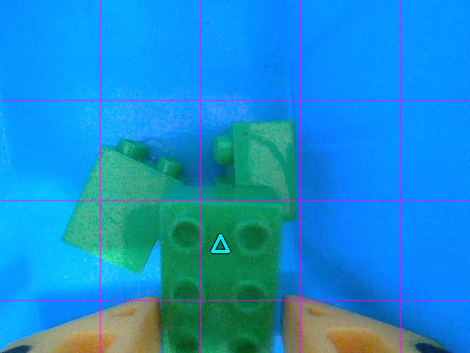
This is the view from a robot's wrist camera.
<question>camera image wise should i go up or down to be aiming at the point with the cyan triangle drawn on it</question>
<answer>Up</answer>
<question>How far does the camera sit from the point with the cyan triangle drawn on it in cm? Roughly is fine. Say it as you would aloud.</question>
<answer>Eight centimetres</answer>
